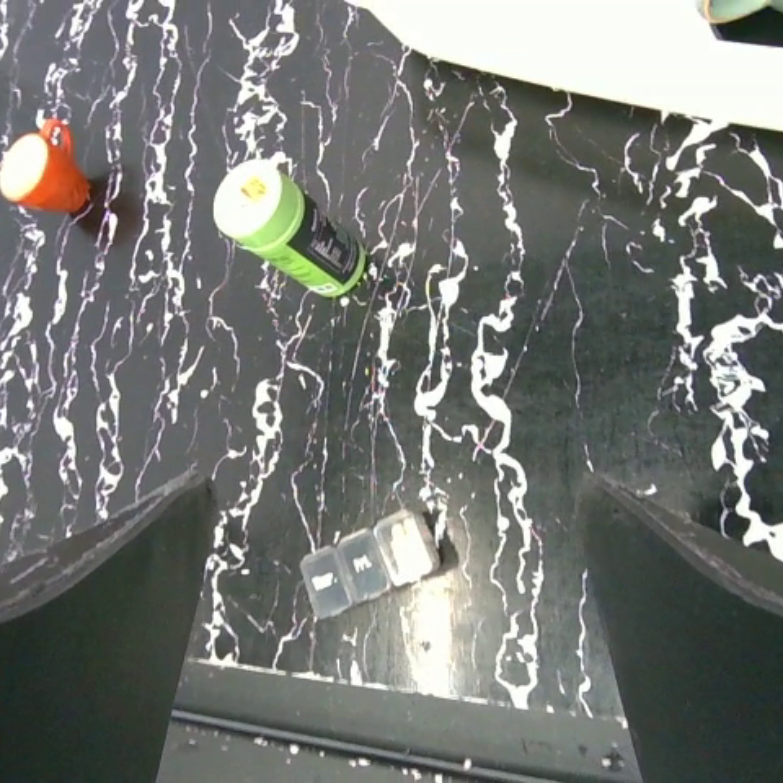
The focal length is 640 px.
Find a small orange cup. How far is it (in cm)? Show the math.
Pixel: (39, 175)
Endpoints: (25, 135), (52, 209)
Size in the image = √((52 − 25)² + (209 − 135)²) = 79 px
True size ≈ 6.6 cm
Distance = focal length × true size ÷ size in the image = 640 × 6.6 ÷ 79 = 53.5 cm
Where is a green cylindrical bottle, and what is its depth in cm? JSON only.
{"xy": [263, 211], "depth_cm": 36.6}
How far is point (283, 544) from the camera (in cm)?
44.1
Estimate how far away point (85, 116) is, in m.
0.633
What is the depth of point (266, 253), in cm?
39.1
